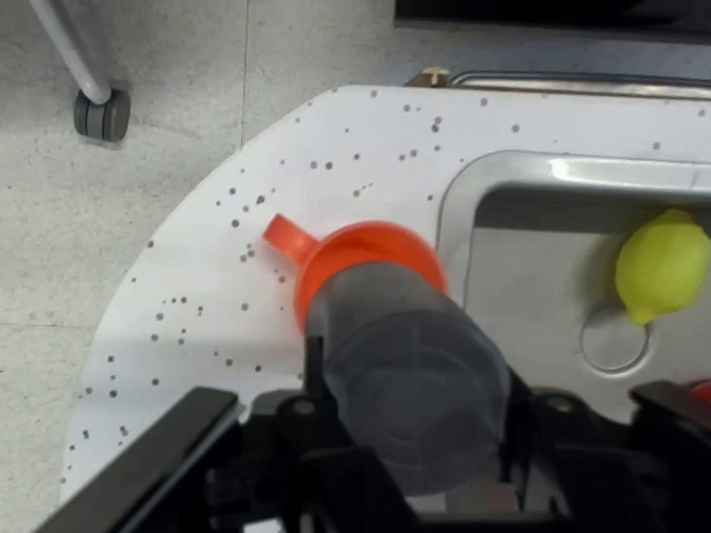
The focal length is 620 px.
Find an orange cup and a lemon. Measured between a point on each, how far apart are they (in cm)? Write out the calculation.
Orange cup: pixel (369, 241), depth ≈ 22.8 cm
Lemon: pixel (661, 266), depth ≈ 30.5 cm
Offset in the image plane ≈ 15.1 cm
Depth offset = 30.5 - 22.8 = 7.7 cm
Total distance = √(offset in the image plane² + depth offset²) = √(15.1² + 7.7²) = 16.9 cm
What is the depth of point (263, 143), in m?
0.261
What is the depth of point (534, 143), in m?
0.263
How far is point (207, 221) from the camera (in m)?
0.266
